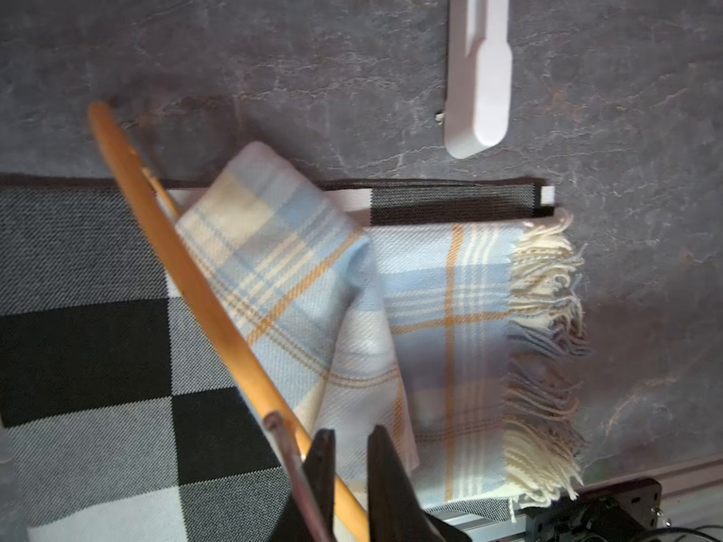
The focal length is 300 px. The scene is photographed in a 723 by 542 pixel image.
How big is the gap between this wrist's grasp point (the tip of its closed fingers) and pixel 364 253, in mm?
140

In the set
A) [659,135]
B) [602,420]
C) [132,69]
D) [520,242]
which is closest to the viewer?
[132,69]

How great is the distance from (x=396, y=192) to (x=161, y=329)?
214 mm

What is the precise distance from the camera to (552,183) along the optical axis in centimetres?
31.8

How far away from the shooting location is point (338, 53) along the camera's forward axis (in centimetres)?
24.5

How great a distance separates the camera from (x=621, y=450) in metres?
0.395

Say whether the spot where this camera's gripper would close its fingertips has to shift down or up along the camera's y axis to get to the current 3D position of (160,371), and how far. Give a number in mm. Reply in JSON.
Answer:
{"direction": "down", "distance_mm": 23}

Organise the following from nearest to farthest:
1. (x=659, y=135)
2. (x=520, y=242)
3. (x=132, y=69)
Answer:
(x=132, y=69)
(x=520, y=242)
(x=659, y=135)

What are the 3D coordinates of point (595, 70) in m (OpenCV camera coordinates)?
(0.235, -0.189, 0.314)

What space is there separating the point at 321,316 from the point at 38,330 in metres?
0.196

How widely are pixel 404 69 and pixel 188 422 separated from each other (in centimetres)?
32.7

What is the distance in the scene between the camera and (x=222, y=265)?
21.0 centimetres

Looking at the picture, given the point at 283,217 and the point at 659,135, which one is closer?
the point at 283,217

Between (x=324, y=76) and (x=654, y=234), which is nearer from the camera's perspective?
(x=324, y=76)

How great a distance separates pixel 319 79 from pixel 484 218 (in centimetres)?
18.6

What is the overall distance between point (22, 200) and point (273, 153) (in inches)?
6.68

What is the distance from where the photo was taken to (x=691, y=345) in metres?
0.406

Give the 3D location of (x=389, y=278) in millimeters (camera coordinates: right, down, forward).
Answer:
(22, 5, 243)

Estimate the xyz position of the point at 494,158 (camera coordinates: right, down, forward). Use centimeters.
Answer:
(12.7, -10.1, 29.5)

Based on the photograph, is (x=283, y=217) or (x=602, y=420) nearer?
(x=283, y=217)

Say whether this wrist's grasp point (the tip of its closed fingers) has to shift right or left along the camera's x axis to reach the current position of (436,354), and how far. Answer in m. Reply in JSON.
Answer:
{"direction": "right", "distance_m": 0.070}

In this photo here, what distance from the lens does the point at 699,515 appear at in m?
0.449

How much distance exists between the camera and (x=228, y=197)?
21.4 cm

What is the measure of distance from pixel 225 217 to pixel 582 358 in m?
0.401

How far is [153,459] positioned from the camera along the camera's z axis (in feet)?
0.777

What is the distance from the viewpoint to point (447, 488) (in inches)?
11.87

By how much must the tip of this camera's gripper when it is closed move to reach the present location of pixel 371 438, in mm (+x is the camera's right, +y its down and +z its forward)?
(6, -4, -6)
